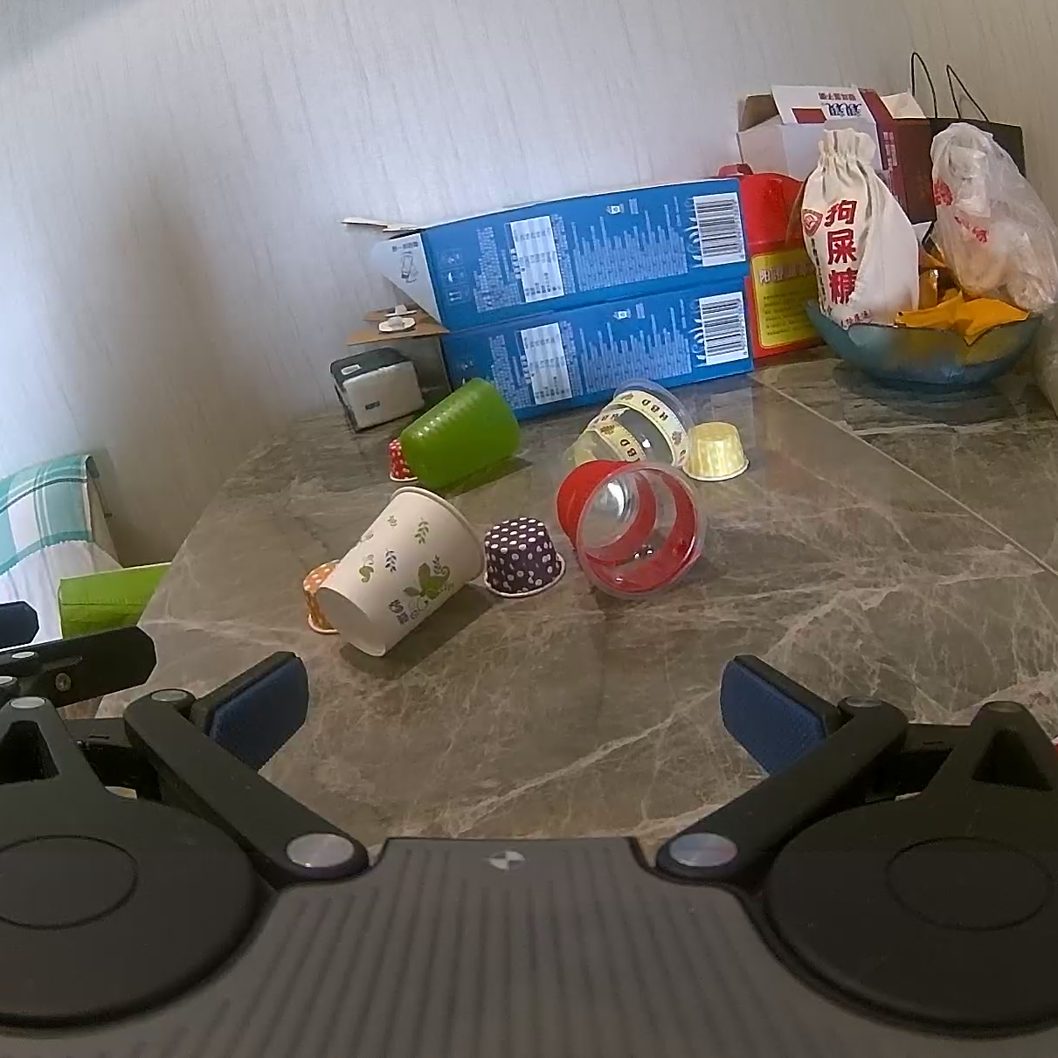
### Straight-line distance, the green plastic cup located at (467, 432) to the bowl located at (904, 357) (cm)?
About 37.8cm.

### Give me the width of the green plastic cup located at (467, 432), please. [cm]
About 6.5cm.

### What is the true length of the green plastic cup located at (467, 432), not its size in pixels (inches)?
About 3.7in.

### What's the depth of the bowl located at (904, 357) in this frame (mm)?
About 471mm.

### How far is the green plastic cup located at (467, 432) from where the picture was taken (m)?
About 0.532m.

